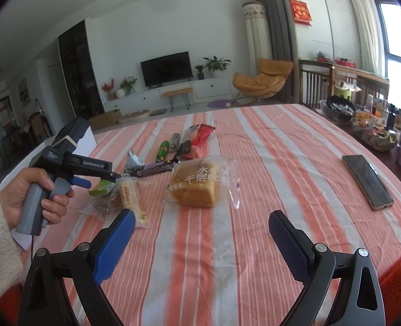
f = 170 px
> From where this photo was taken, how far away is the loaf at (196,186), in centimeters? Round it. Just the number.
21
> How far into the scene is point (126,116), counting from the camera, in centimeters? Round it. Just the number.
267
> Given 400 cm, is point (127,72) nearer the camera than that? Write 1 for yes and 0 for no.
1
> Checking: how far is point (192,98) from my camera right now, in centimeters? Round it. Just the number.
267
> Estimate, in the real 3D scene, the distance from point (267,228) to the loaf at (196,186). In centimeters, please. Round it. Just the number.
10
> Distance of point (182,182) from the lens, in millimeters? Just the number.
216
